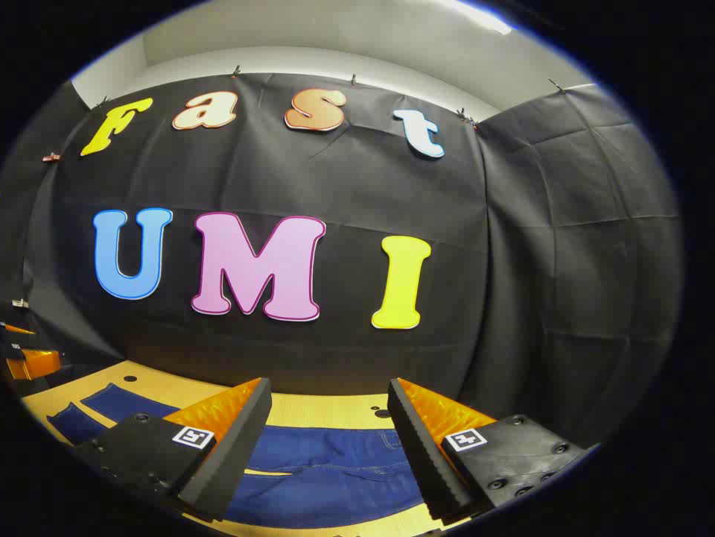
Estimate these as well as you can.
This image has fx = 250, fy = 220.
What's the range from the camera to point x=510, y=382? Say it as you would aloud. Sixty-three centimetres.
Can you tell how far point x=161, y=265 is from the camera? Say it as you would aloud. Forty-six centimetres.
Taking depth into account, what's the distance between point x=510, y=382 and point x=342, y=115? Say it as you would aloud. One hundred nineteen centimetres.
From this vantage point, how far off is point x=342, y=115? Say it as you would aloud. Sixty-four centimetres.
